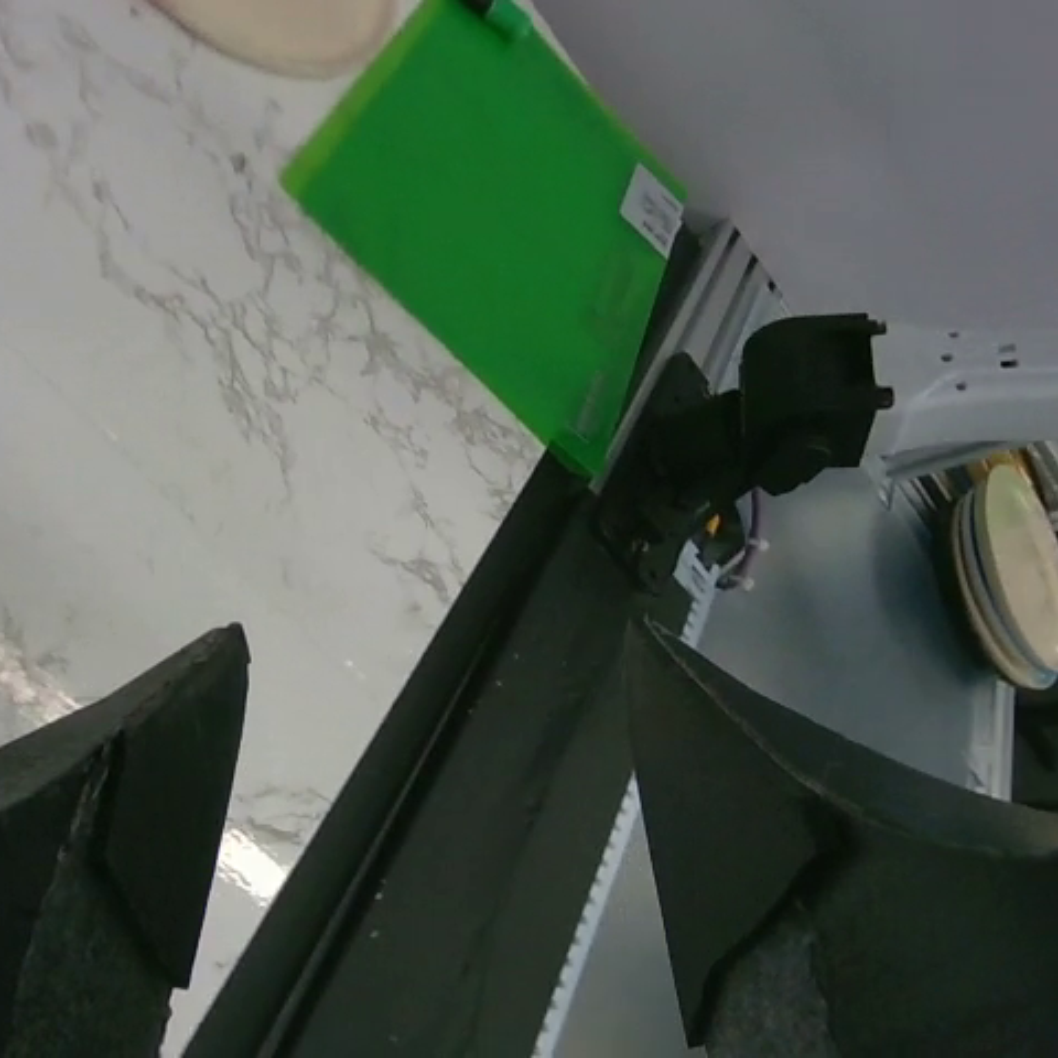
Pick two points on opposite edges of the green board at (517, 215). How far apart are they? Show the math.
Real size ≈ 24.6 cm
Edge pixels: (368, 71), (642, 336)
Size in pixels = √((642 − 368)² + (336 − 71)²) = 381 px
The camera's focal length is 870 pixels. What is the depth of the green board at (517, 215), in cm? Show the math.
Distance = focal length × real size ÷ size in pixels = 870 × 24.6 ÷ 381 = 56.2 cm
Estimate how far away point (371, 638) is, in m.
0.405
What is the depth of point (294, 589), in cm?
38.4
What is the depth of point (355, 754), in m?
0.383
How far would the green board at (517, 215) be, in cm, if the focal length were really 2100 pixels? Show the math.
Distance = focal length × real size ÷ size in pixels = 2100 × 24.6 ÷ 381 = 135.6 cm
